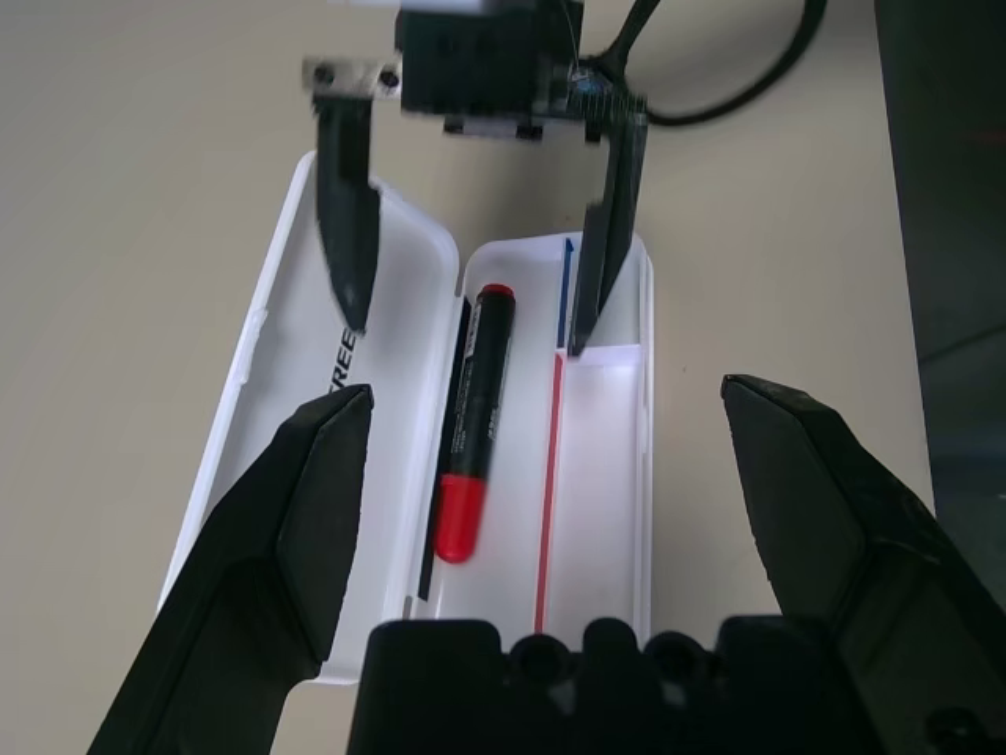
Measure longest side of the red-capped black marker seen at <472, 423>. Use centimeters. 12.4
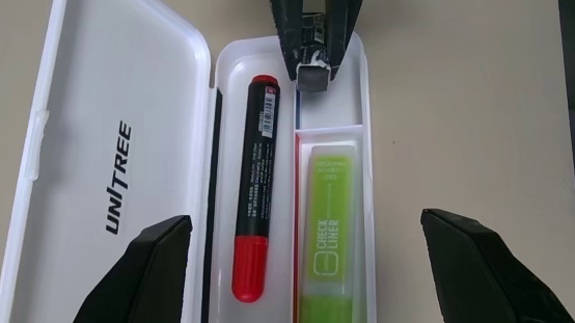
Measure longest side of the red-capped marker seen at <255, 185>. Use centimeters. 12.6
